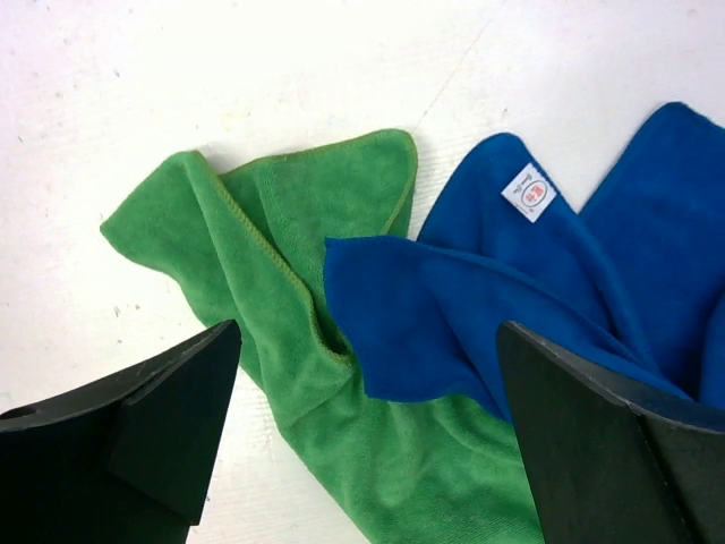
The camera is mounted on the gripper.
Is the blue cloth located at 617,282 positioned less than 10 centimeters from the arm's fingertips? no
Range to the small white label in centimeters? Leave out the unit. 26.2
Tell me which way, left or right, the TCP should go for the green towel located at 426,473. right
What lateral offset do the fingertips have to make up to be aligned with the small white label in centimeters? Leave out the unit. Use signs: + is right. 9.4
